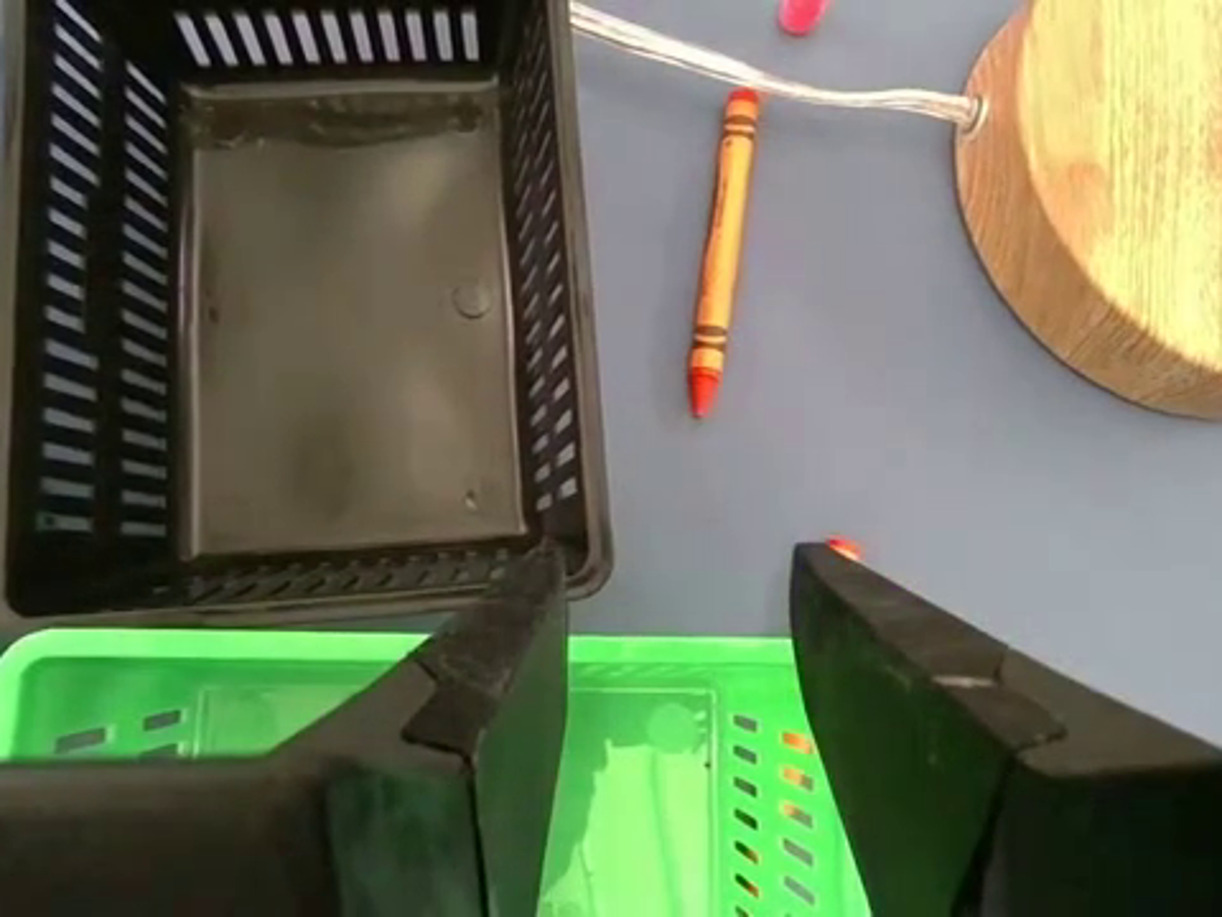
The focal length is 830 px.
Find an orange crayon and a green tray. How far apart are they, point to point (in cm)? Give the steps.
Orange crayon: pixel (721, 243), depth ≈ 22.0 cm
Green tray: pixel (653, 727), depth ≈ 20.1 cm
Offset in the image plane ≈ 12.4 cm
Depth offset = 22.0 - 20.1 = 1.9 cm
Distance = √(offset in the image plane² + depth offset²) = √(12.4² + 1.9²) = 12.5 cm
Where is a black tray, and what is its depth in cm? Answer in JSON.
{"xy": [296, 304], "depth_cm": 21.3}
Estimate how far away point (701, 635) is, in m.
0.210
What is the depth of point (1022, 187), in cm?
20.9
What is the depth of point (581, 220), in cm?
17.3
